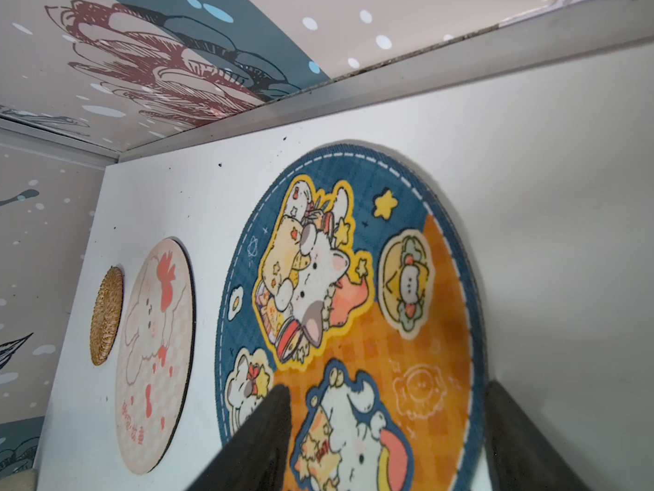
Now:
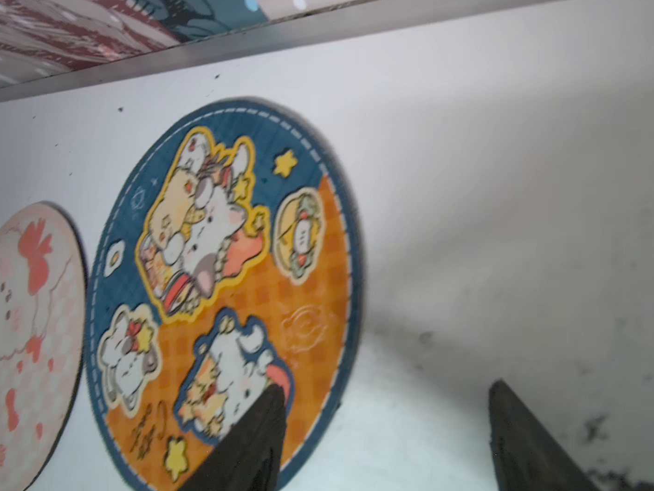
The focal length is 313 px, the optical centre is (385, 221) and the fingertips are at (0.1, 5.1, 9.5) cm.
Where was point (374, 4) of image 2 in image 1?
[421, 58]
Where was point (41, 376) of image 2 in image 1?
[165, 379]
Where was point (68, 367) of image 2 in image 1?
[180, 376]
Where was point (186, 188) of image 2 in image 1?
[292, 235]
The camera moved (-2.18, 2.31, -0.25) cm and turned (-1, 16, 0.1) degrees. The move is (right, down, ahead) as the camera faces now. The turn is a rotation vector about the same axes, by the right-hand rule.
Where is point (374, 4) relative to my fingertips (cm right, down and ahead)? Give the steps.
In image 1: (421, 58)
Lens distortion: small, but non-square pixels can throw off triangulation
Depth ≈ 16.1 cm
Right of the camera ≈ -0.6 cm
Down from the camera ≈ -10.4 cm
From the fingertips = (right, down, depth) − fingertips = (-0.6, -10.4, 16.1) − (0.1, 5.1, 9.5) = (-0.7, -15.5, 6.6) cm
Between the fingers? no
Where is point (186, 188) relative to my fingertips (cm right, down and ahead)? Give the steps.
In image 1: (292, 235)
Lens distortion: small
Without the rotation = (292, 235) rotated by (1, -16, -0.1) degrees = (185, 231)
Shift in y = 231 − 188 = 43 px
Pixels from centre = 231 − 221 = 10 px
Depth = (focal length × move down − pixels from centre × move ahead) / shift = (313 × 2.31 − 10 × (-0.25)) / 43 = (723.03 − (-2.5)) / 43 = 725.53 / 43 = 16.9 cm
Right of the camera = (x − centre x) × depth / focal length = (186 − 385) × 16.9 / 313 = -10.7 cm
Down from the camera = (y − centre y) × depth / focal length = (188 − 221) × 16.9 / 313 = -1.8 cm
From the fingertips = (right, down, depth) − fingertips = (-10.7, -1.8, 16.9) − (0.1, 5.1, 9.5) = (-10.8, -6.9, 7.4) cm
Between the fingers? no
